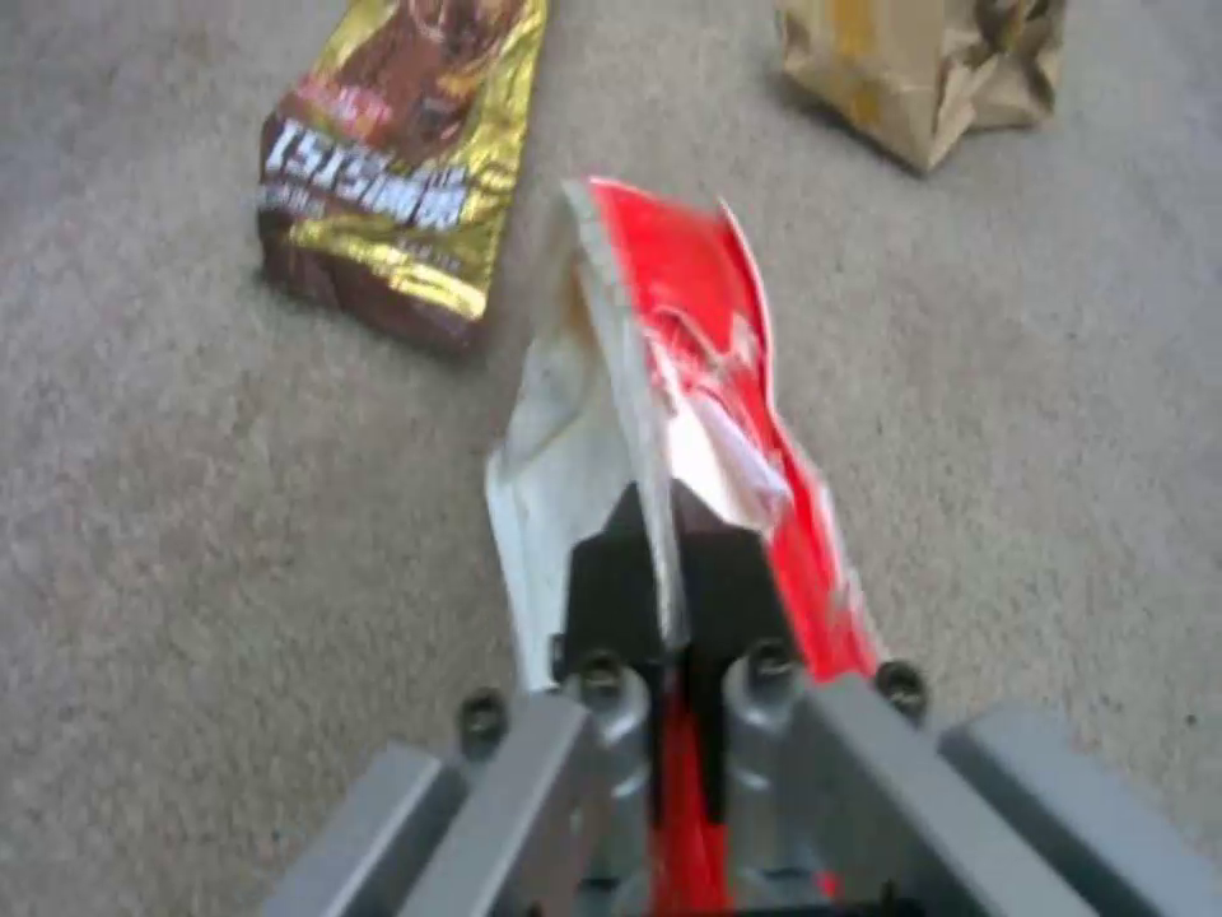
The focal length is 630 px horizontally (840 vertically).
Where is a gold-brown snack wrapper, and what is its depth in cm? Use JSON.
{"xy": [392, 148], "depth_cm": 20.8}
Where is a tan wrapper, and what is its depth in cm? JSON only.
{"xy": [918, 71], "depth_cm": 28.8}
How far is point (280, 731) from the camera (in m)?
0.14
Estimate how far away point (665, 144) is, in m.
0.26
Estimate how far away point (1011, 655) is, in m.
0.20
